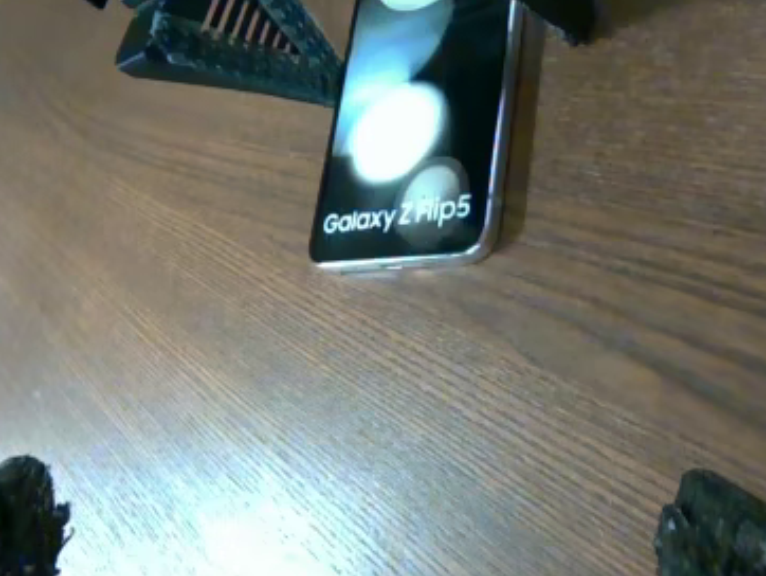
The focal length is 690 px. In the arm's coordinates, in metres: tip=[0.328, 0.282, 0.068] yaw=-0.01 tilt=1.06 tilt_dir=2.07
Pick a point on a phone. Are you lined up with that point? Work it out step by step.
Phone: at (413, 172)
Where the gripper would land if lowered vertically: (609, 524)
Error right in the picture: about -0.045 m
Error up in the picture: about 0.103 m
Picture right, in the arm's axes = (cos(yaw), sin(yaw)) = (cos(-0.01), sin(-0.01)) = (1.000, -0.010)
Picture up, in the arm's axes = (-sin(yaw), cos(yaw)) = (0.010, 1.000)
Move = error right * picture right + error up * picture up = -0.045 * (1.000, -0.010) + 0.103 * (0.010, 1.000) = (-0.044, 0.103) m
Goal = tip + move = (0.328, 0.282) + (-0.044, 0.103) = (0.284, 0.385) m
Length of the move = sqrt((-0.044)^2 + 0.103^2) = 0.112 m
Lined up (within 0.02 m)? 0.112 >= 0.02, so no
